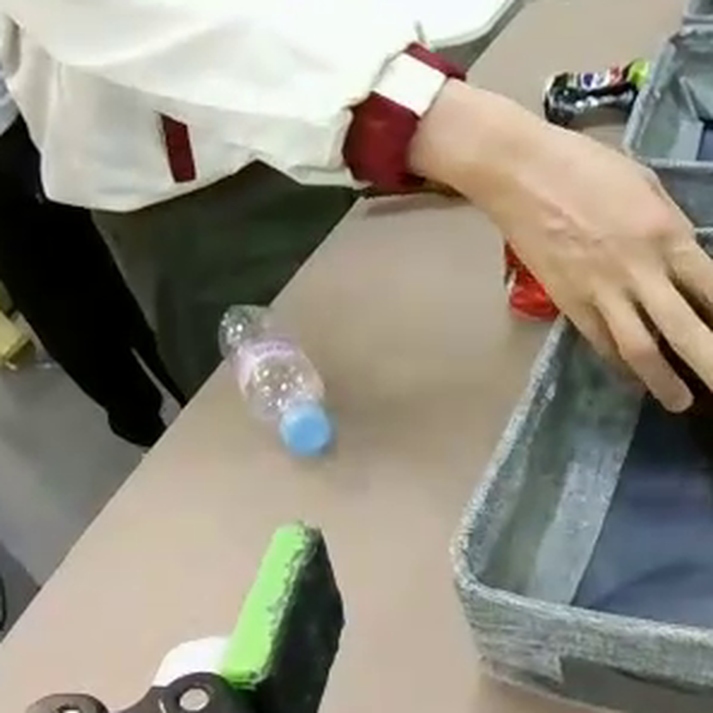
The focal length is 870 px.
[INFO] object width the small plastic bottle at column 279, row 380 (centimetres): 5.2
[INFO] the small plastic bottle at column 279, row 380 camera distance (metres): 0.590
